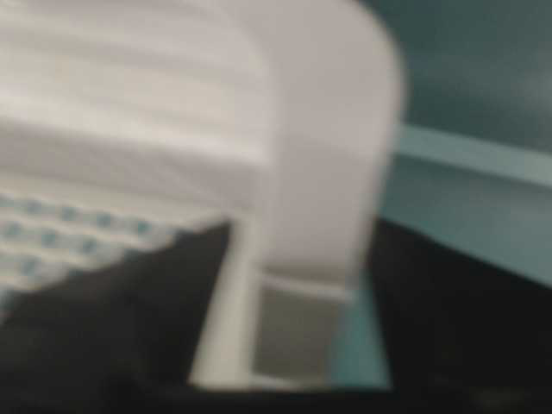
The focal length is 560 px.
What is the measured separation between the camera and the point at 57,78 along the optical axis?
0.692ft

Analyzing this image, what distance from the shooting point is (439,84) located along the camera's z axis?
0.20m

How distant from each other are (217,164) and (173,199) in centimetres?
2.6

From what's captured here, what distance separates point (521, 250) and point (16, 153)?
211mm

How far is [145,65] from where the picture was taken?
0.664 feet

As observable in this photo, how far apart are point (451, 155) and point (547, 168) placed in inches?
1.37

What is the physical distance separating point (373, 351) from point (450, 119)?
0.12m

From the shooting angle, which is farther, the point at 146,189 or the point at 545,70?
the point at 146,189

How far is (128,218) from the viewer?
22.6 centimetres

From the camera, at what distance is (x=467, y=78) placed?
0.19m

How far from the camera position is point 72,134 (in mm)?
223

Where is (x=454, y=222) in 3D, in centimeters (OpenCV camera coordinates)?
(7.4, 0.3, 22.6)

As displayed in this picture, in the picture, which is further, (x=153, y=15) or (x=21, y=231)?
(x=21, y=231)

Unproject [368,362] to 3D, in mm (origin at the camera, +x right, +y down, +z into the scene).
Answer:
(47, 72, 274)

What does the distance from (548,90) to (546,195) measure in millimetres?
43

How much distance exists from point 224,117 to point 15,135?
0.291 feet

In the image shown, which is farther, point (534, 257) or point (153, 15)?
point (534, 257)

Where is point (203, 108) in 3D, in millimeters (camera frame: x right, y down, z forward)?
(-25, -39, 207)

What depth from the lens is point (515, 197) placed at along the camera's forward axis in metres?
0.21

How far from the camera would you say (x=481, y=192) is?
0.710 ft

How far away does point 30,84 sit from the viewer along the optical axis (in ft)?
0.70
